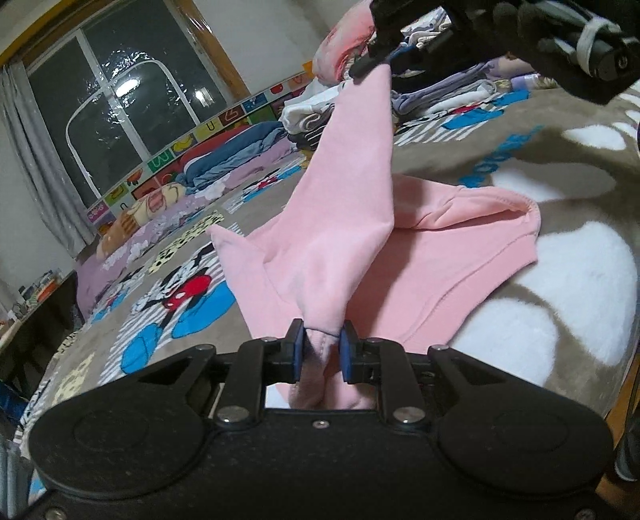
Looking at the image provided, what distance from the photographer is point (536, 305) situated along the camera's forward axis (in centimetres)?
12.5

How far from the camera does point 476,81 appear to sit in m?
0.52

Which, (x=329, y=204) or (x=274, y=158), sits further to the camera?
(x=274, y=158)

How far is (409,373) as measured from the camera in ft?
0.25

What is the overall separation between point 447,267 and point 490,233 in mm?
42

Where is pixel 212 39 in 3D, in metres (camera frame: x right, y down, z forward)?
(-0.715, -1.420, 1.462)

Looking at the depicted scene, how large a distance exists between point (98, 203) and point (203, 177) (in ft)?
2.70

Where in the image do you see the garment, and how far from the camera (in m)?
(339,223), 0.188 m

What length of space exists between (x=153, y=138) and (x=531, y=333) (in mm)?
1949

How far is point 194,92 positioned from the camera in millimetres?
1540

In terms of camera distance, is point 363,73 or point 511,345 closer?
point 511,345

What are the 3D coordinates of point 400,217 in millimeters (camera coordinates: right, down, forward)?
(62, -32, 228)

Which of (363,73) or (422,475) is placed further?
(363,73)

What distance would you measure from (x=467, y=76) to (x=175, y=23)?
6.386 feet

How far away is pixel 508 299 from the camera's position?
13.8cm

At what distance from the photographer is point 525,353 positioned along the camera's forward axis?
0.11 m

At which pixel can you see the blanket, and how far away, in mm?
[560, 168], 190 mm

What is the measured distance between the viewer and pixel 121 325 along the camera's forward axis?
45.3 cm

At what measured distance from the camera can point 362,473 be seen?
4.4 centimetres
